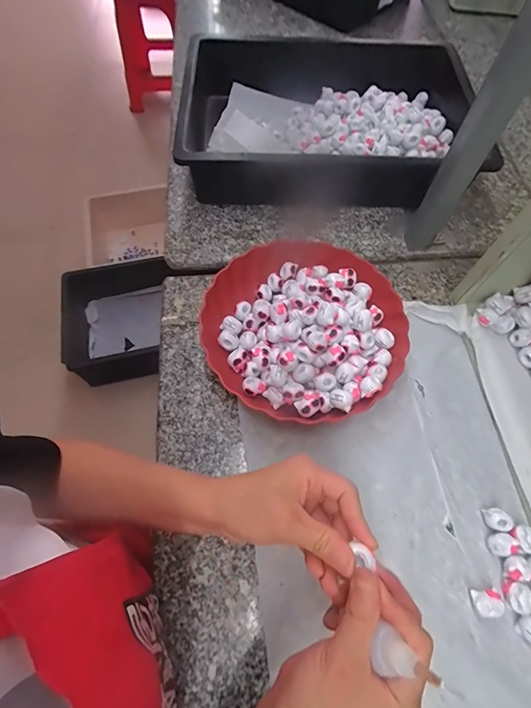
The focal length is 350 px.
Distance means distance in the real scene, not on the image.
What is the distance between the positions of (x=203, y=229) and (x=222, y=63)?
0.338 metres

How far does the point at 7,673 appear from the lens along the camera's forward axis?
160 millimetres

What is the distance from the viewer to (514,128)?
661 millimetres

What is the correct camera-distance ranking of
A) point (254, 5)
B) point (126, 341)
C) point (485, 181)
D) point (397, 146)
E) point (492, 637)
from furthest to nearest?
point (126, 341)
point (254, 5)
point (485, 181)
point (397, 146)
point (492, 637)

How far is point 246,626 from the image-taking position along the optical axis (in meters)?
0.333

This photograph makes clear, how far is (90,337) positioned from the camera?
1256 millimetres

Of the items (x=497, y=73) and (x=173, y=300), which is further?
(x=173, y=300)

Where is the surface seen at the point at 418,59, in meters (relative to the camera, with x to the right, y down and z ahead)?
(0.268, -0.518, 0.618)

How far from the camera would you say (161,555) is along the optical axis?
35.6 centimetres

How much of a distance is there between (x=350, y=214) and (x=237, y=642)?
0.565 m

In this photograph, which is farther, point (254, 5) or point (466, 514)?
point (254, 5)

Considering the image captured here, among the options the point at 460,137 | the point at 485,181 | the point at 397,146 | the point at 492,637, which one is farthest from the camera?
the point at 485,181

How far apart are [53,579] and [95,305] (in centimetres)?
127.9

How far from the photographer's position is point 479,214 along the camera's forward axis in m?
0.567

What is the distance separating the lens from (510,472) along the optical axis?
391mm

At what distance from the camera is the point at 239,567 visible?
1.159 ft

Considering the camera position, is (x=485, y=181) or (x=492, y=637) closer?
(x=492, y=637)

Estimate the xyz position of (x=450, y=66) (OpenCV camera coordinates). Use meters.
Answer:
(0.324, -0.502, 0.615)

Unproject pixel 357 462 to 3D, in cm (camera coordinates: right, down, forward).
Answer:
(10.4, 12.4, 40.0)

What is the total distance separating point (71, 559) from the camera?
21.3 centimetres

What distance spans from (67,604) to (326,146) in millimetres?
625

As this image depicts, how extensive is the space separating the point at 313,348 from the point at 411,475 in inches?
7.12

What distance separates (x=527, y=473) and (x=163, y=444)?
40.1 cm
